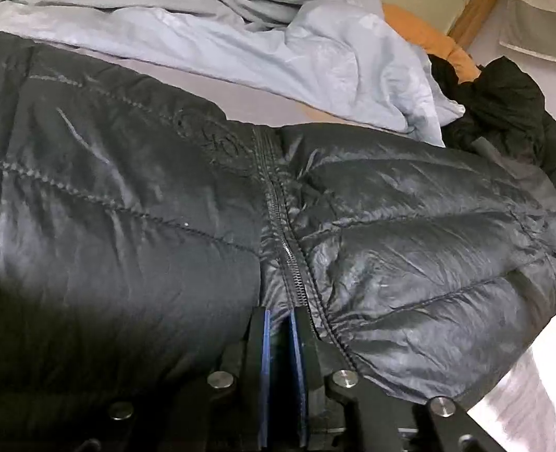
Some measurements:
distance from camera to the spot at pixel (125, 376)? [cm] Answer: 8.0 cm.
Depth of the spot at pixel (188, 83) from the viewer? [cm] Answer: 29.9 cm.
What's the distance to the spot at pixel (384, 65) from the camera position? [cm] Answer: 48.8 cm.
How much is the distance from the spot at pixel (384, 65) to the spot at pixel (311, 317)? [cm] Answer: 51.5 cm.
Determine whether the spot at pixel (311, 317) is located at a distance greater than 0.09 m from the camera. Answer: Yes.
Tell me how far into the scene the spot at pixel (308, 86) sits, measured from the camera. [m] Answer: 0.380 m.
